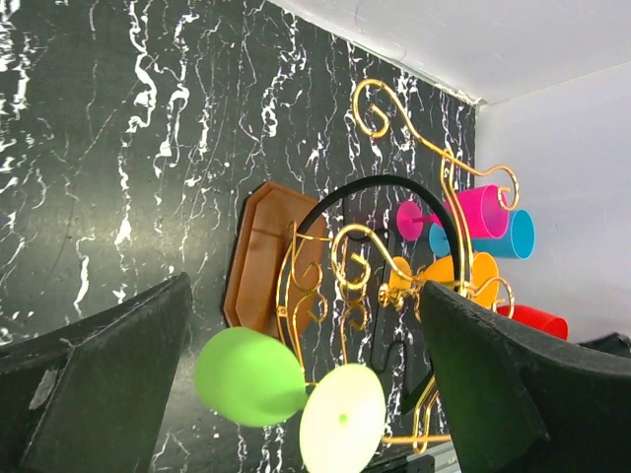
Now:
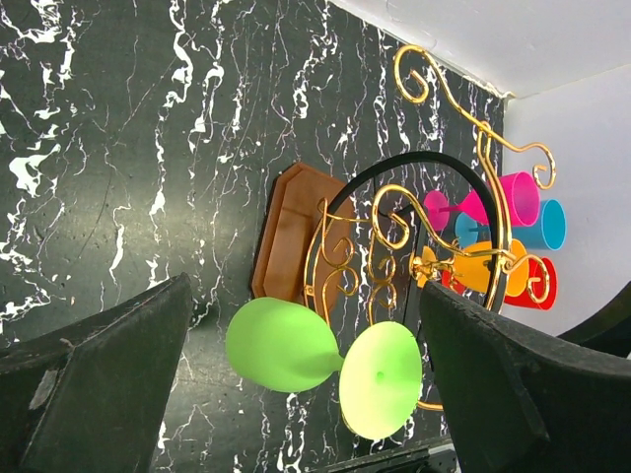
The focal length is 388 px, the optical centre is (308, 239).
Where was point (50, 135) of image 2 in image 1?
[6, 168]
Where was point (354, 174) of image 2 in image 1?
[326, 190]
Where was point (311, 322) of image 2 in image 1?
[278, 356]
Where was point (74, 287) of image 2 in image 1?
[37, 323]
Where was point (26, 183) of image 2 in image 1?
out of view
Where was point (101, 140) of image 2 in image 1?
[60, 170]
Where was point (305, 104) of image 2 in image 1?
[274, 122]
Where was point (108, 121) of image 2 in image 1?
[68, 150]
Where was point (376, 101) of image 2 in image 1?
[346, 114]
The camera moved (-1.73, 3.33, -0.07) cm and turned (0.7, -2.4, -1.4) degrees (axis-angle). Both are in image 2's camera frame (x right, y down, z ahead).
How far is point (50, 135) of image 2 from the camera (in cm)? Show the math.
In image 1: (6, 168)
Lens distortion: small
With the camera's turn undone = (6, 168) rotated by (-0.7, 2.4, 1.4) degrees = (34, 168)
Parallax in y = 168 - 135 = 33 px
Pixels from centre = 168 - 239 = -71 px
Depth = (focal length * move down - pixels from centre * move ahead) / parallax = (388 * 3.33 - (-71) * (-0.07)) / 33 = (1292.04 - 4.97) / 33 = 1287.07 / 33 = 39.0 cm
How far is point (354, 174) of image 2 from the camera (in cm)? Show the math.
In image 1: (326, 190)
Lens distortion: small
With the camera's turn undone = (326, 190) rotated by (-0.7, 2.4, 1.4) degrees = (343, 195)
Parallax in y = 195 - 174 = 21 px
Pixels from centre = 195 - 239 = -44 px
Depth = (focal length * move down - pixels from centre * move ahead) / parallax = (388 * 3.33 - (-44) * (-0.07)) / 21 = (1292.04 - 3.08) / 21 = 1288.96 / 21 = 61.4 cm
